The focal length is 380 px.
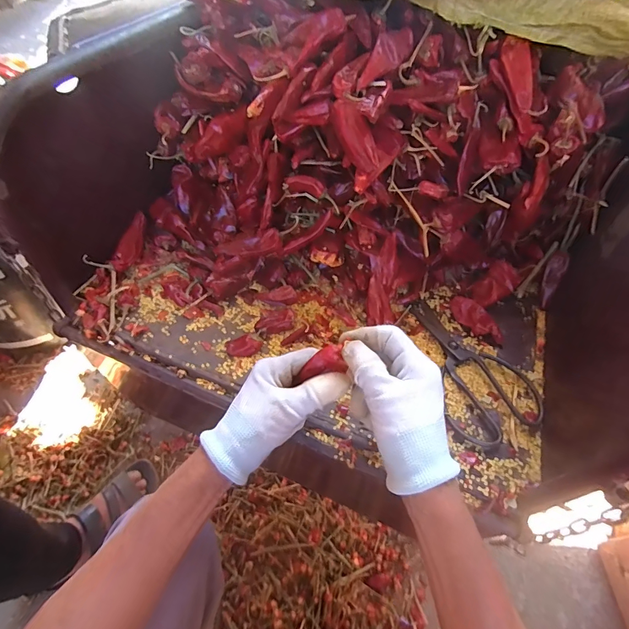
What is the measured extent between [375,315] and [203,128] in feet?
1.003

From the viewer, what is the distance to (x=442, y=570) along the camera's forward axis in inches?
10.58

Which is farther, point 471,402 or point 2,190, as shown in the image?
point 471,402

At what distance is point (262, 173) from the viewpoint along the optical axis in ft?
1.524

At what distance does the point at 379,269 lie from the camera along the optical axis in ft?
1.521

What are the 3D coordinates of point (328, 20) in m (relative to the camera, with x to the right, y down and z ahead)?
(0.015, -0.308, 0.399)

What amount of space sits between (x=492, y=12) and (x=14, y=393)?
3.382 ft

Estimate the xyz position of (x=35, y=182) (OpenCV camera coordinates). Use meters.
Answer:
(-0.256, -0.121, 0.349)

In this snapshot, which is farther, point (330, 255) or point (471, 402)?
point (330, 255)

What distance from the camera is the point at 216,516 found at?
2.333 ft

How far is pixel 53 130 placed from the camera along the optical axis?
0.346m

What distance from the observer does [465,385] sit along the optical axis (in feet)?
1.364

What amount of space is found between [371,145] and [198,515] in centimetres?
37.9

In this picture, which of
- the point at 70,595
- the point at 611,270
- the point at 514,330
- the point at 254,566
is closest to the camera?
the point at 70,595

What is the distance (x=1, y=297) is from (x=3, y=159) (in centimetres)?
52.0

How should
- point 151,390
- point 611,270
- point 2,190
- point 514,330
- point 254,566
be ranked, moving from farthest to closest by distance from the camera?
1. point 151,390
2. point 254,566
3. point 514,330
4. point 611,270
5. point 2,190

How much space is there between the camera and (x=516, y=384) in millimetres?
421

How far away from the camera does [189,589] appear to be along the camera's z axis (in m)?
0.341

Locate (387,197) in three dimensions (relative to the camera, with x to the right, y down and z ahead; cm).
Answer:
(8.7, -14.0, 45.4)

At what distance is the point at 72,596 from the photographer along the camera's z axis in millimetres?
272

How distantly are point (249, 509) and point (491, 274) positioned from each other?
57.9 cm

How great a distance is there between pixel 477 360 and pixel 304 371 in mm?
220

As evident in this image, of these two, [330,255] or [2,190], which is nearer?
[2,190]
